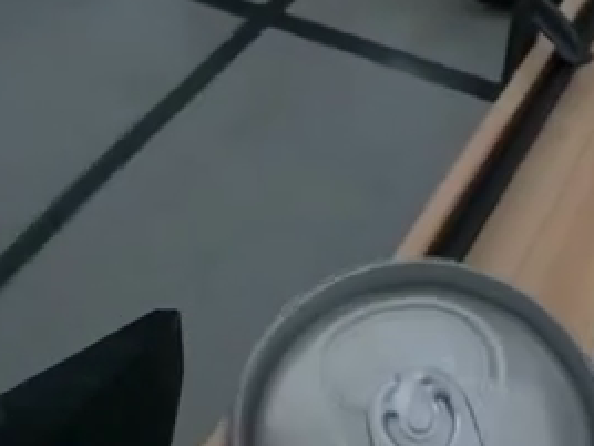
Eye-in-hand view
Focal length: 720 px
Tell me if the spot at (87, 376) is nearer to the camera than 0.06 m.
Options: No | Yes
No
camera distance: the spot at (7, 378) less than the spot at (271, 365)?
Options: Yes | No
No
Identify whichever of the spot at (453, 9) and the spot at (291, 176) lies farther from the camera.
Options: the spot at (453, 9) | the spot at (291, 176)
the spot at (453, 9)
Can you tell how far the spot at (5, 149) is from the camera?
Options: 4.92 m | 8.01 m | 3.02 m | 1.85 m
1.85 m
